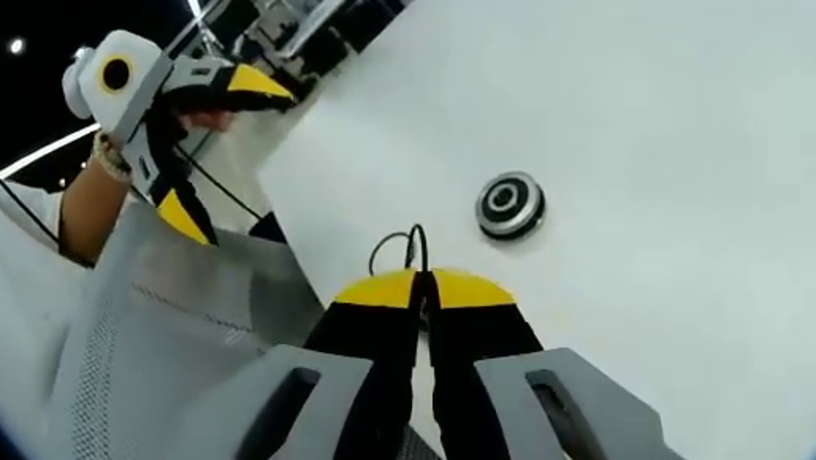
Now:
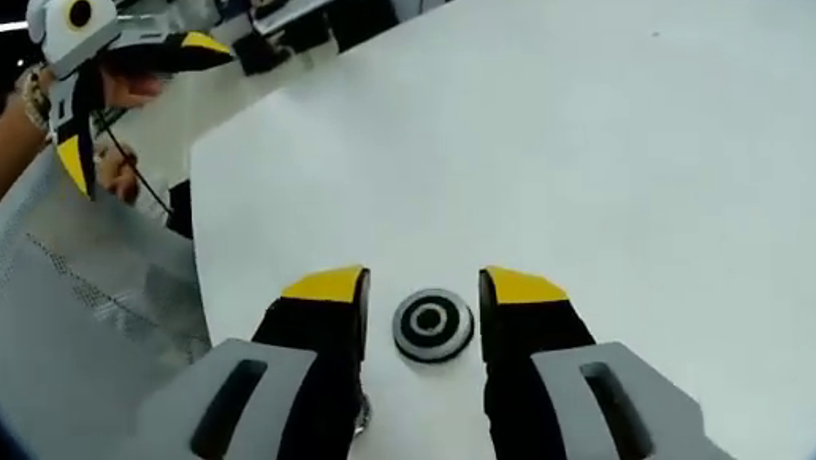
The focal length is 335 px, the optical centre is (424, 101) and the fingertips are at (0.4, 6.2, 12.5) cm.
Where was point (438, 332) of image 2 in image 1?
[512, 205]
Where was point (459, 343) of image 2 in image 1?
[531, 214]
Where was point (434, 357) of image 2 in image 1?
[513, 230]
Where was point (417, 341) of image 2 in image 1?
[496, 218]
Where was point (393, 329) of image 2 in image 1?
[476, 214]
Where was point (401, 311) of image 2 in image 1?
[478, 200]
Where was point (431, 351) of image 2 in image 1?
[509, 223]
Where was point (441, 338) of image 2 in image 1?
[515, 211]
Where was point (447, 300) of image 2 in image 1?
[518, 179]
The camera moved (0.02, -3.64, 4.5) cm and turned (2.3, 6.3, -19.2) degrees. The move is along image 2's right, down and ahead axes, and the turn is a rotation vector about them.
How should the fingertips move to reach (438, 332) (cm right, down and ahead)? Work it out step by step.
Match in image 1: (512, 205)
Lens distortion: too large to triangulate
Depth by eye: about 13.9 cm
Right of the camera: about 0.7 cm
Down from the camera: about 11.5 cm
From the fingertips = (right, down, depth) - fingertips = (0.7, 11.5, 13.9) - (0.4, 6.2, 12.5) = (0.3, 5.3, 1.4) cm
Between the fingers? no
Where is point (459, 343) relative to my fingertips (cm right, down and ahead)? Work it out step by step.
Match in image 1: (531, 214)
Lens distortion: too large to triangulate
Depth by eye: about 13.4 cm
Right of the camera: about 1.8 cm
Down from the camera: about 12.0 cm
From the fingertips = (right, down, depth) - fingertips = (1.8, 12.0, 13.4) - (0.4, 6.2, 12.5) = (1.4, 5.8, 0.9) cm
Between the fingers? no
